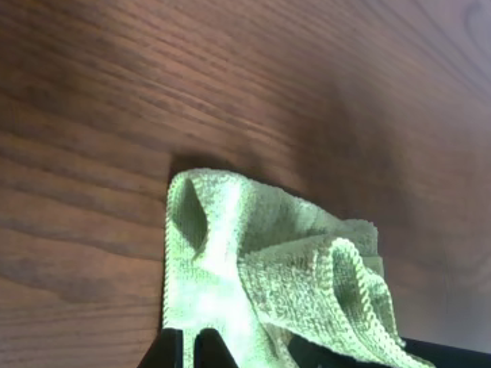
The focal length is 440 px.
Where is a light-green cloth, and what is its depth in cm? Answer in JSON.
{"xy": [273, 269], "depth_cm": 18.0}
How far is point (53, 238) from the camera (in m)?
0.167
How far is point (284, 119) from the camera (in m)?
0.251
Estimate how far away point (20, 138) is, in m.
0.160
